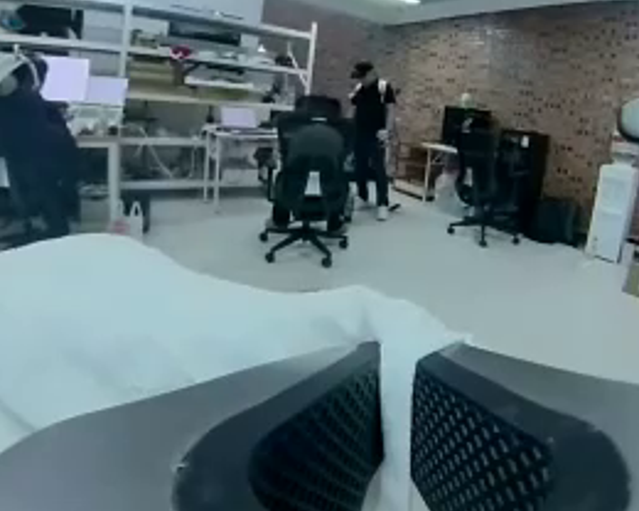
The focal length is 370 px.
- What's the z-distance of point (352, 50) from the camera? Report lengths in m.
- 5.53 metres.
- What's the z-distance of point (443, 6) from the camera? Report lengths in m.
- 3.78 metres.
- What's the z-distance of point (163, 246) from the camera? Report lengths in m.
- 2.58 metres.
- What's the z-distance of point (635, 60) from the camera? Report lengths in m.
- 2.29 metres.
